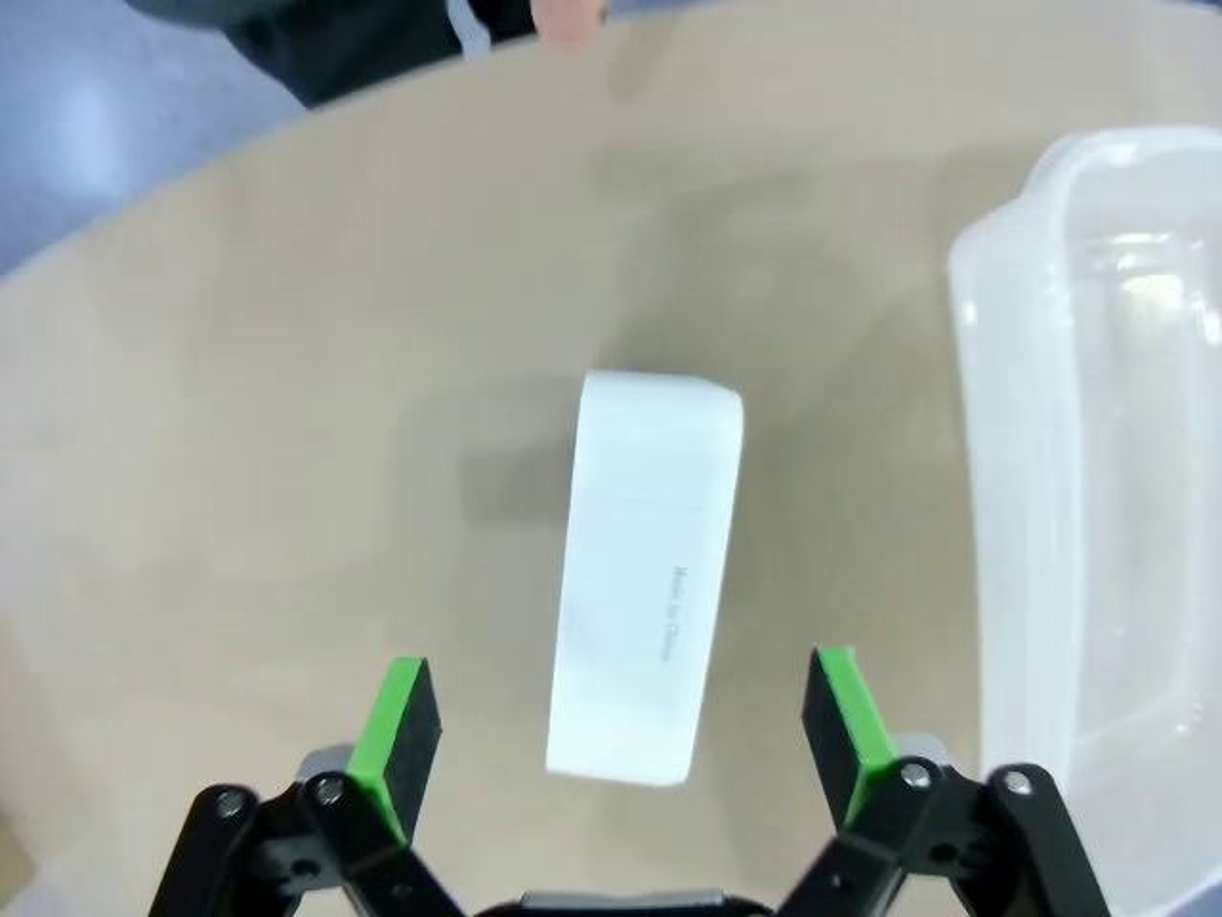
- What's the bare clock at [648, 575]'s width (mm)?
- 46 millimetres
